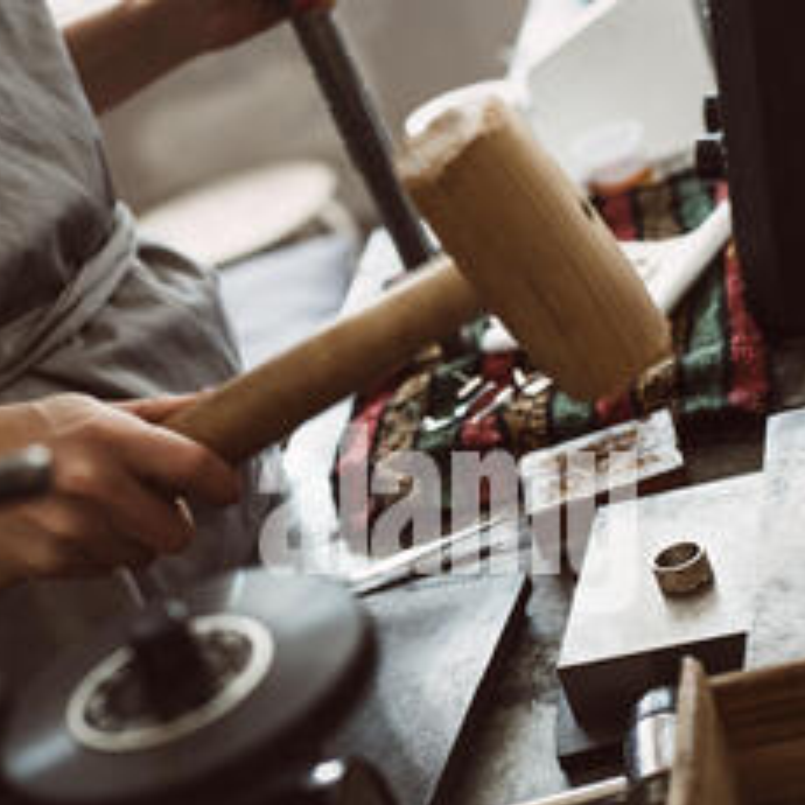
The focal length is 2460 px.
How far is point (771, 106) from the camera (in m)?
1.143
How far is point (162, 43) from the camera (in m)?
1.361
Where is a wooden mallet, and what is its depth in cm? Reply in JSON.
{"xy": [481, 271], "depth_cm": 90.4}
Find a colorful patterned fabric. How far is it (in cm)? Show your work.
Position in the image: (554, 414)
Edge pixels: (337, 463), (743, 299)
Size in pixels = √((743 - 337)² + (463 - 299)²) = 438 px
True size ≈ 21.7 cm
Distance = focal length × true size / size in pixels = 2460 × 21.7 / 438 = 121.9 cm
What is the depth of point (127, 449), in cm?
95.6
